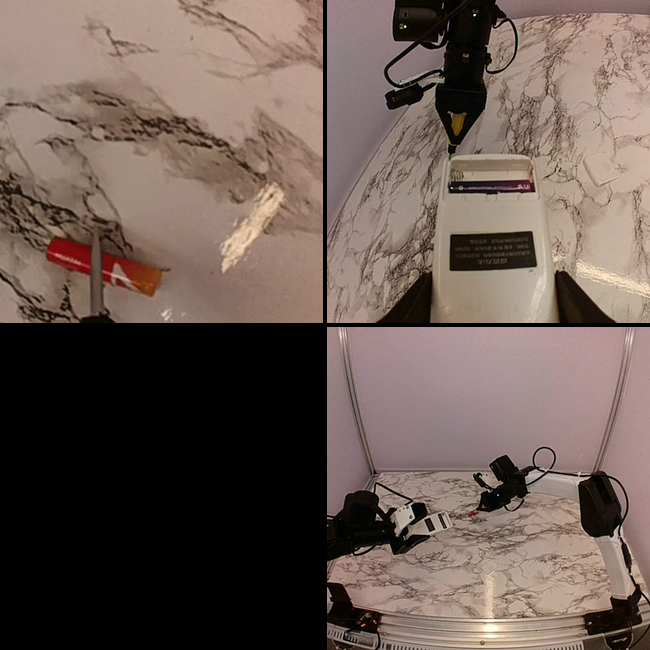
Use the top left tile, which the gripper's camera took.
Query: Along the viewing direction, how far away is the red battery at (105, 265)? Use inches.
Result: about 5.5 inches
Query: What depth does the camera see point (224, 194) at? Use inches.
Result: about 5.9 inches
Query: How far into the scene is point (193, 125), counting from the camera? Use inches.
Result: about 6.2 inches
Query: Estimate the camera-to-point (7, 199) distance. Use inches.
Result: about 6.1 inches
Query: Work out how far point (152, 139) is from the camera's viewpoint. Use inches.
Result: about 6.2 inches
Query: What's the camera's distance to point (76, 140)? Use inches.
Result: about 6.3 inches
